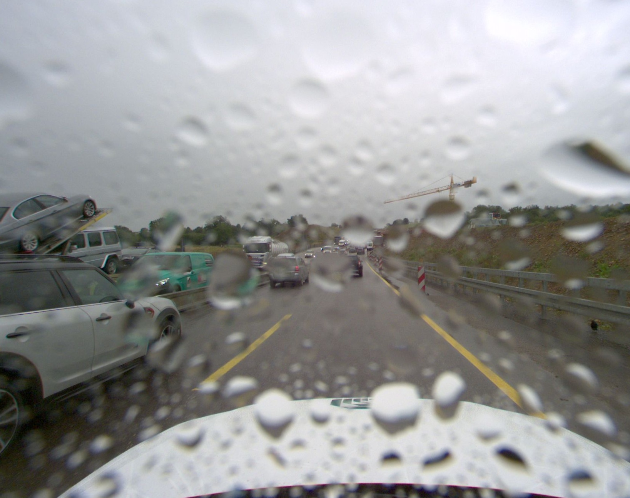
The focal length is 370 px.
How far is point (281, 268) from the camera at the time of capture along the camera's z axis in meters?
19.2

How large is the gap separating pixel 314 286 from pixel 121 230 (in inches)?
349

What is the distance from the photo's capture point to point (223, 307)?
40.9 ft

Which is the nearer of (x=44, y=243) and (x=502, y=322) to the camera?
(x=502, y=322)

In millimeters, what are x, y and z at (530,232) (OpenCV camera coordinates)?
(16815, -1288, 27248)

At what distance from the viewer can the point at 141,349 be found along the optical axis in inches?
195

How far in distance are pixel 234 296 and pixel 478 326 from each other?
10.6m

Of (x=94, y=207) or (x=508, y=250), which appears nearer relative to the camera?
(x=94, y=207)

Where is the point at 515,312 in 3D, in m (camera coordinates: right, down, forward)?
(5.63, 1.74, 9.77)

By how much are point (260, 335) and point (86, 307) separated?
3925mm

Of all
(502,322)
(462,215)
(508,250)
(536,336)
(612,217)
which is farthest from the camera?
(508,250)

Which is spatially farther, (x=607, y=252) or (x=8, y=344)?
(x=607, y=252)

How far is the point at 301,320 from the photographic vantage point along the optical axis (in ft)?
30.2

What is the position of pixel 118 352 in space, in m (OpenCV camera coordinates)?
(-2.25, 1.20, 4.65)

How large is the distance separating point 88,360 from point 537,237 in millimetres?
27477

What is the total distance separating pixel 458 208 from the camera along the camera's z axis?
46.5 feet

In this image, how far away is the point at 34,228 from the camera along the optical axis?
1205cm

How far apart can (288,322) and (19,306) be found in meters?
6.15

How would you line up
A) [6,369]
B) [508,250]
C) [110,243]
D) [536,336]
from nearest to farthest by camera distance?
[6,369], [536,336], [110,243], [508,250]

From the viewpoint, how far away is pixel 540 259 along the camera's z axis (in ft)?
68.9

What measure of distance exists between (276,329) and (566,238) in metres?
21.0

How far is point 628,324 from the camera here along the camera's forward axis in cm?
534

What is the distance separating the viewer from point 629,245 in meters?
15.2
